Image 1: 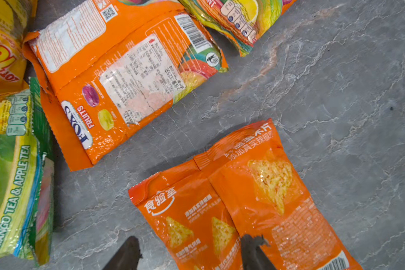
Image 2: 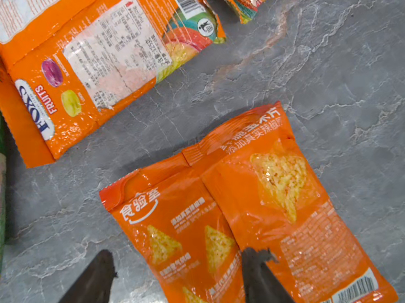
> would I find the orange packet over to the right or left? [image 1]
left
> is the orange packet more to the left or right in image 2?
left
